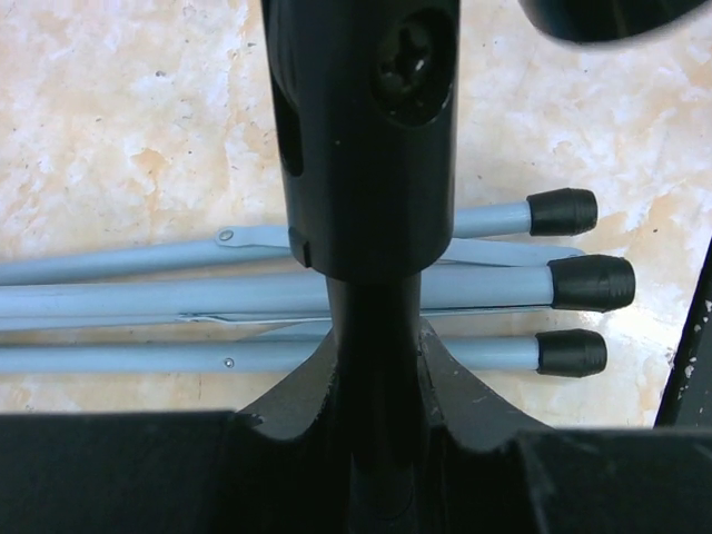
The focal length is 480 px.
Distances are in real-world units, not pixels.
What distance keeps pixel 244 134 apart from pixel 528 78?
0.153 metres

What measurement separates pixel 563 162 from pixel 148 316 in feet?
0.645

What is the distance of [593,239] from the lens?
0.699ft

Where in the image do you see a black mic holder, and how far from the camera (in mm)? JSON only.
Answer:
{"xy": [373, 167], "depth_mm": 71}

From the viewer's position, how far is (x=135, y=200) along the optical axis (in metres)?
0.265

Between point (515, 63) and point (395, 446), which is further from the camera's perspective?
point (515, 63)

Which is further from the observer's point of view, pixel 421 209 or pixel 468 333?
pixel 468 333

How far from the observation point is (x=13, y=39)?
316 mm

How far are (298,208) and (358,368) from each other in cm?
3.8

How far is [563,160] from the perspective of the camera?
226 mm

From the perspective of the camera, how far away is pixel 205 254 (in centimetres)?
21.9

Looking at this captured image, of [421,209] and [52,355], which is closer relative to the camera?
[421,209]

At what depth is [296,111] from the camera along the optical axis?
0.070 m

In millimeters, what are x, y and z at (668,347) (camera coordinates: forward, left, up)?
(195, -133, -34)

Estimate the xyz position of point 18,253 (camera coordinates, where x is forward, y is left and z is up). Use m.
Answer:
(0.269, 0.182, 0.008)

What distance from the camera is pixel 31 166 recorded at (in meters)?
0.285

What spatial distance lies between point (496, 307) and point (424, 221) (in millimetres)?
99

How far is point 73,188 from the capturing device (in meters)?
0.275
